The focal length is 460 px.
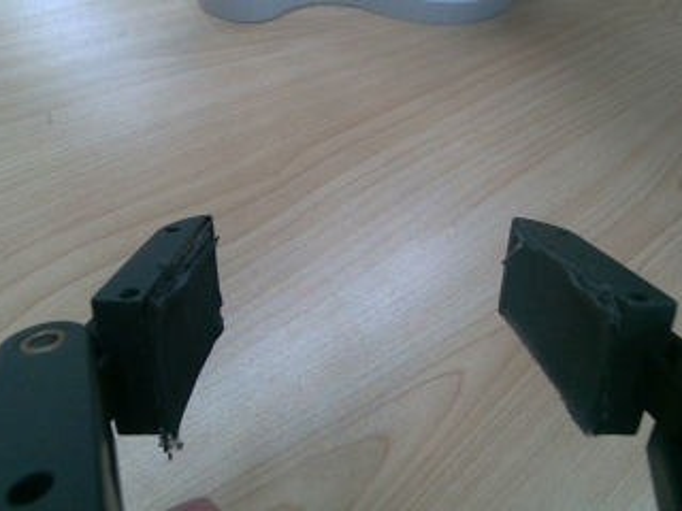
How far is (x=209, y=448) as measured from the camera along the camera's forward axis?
0.153m

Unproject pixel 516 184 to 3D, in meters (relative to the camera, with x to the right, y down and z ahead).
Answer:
(0.091, -0.037, 0.241)

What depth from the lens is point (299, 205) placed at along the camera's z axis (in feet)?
0.703

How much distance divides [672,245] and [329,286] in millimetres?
175

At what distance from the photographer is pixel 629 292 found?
0.251 ft

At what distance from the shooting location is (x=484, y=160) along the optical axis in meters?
0.247

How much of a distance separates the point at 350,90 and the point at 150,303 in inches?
8.70

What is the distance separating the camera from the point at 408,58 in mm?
290

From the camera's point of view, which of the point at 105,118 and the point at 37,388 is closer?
the point at 37,388

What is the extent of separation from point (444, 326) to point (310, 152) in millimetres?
109

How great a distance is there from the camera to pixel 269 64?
0.268 meters

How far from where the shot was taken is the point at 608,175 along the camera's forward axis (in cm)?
25.4

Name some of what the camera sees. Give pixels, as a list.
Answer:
- tray [442,9]

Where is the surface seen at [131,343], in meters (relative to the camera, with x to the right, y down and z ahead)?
(-0.033, 0.014, 0.072)

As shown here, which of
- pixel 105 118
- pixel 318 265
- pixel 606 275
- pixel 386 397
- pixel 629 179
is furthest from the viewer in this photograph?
pixel 629 179

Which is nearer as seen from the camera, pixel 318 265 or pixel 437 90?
pixel 318 265

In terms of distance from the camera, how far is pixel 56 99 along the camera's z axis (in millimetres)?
231

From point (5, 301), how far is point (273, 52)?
19.4 centimetres
